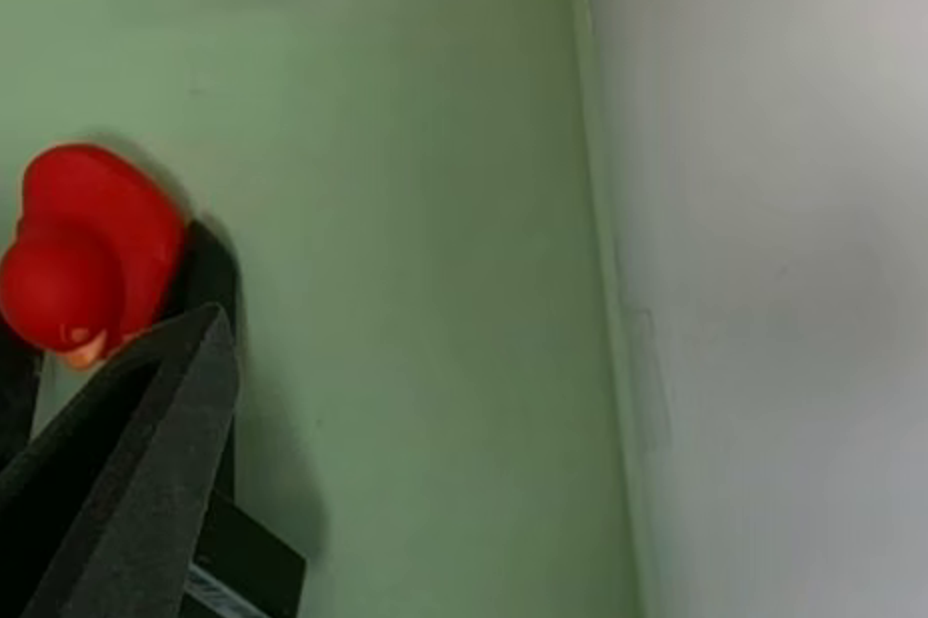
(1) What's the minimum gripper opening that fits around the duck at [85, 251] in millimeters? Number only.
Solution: 36
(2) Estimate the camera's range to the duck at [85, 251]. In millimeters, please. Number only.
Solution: 287
